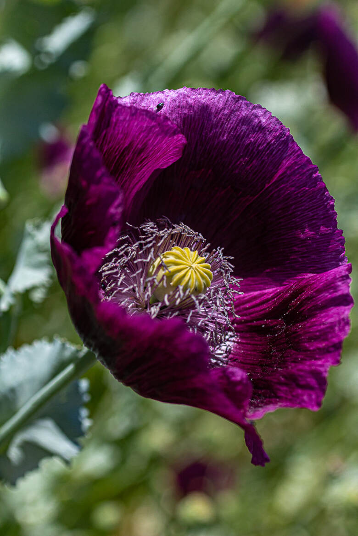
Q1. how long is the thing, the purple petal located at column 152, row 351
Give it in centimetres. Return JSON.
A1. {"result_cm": 6.3}

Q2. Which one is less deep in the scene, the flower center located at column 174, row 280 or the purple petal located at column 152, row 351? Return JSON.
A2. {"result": "purple petal"}

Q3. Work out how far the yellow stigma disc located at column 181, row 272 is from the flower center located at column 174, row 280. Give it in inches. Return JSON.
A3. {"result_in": 0.1}

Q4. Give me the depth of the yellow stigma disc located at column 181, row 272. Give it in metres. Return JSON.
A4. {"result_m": 0.221}

